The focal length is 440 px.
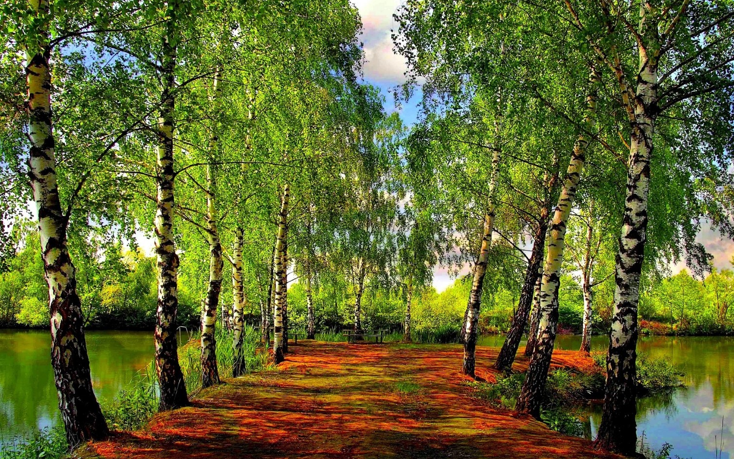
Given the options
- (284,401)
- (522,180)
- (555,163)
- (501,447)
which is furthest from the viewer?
(522,180)

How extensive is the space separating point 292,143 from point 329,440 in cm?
741

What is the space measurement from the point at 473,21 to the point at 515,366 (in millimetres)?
11732

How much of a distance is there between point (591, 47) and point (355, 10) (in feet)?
35.8

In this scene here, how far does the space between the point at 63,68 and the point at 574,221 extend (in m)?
20.4

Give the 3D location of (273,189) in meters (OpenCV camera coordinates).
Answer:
(-2.36, -1.01, 11.46)

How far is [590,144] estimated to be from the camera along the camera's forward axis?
896 cm

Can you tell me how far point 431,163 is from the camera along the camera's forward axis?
38.7 feet

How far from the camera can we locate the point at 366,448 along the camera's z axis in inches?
243

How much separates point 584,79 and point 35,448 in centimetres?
1067

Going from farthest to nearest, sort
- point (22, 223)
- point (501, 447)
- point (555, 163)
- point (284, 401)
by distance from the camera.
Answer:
point (555, 163) → point (284, 401) → point (22, 223) → point (501, 447)

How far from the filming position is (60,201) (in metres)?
7.79

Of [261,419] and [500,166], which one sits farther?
[500,166]

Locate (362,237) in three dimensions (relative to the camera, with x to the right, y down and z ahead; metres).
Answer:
(-0.15, 0.41, 21.40)

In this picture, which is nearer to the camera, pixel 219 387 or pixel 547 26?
pixel 547 26

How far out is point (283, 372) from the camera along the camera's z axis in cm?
1320

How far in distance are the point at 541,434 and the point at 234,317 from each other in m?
8.94

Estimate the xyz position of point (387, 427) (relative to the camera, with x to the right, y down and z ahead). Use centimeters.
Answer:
(36, 332, 731)

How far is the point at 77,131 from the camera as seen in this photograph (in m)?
7.22

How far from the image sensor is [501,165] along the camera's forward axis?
12281 mm

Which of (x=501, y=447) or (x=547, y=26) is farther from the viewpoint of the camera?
(x=547, y=26)

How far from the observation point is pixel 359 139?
19583mm

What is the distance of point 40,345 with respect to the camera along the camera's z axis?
28.8 metres
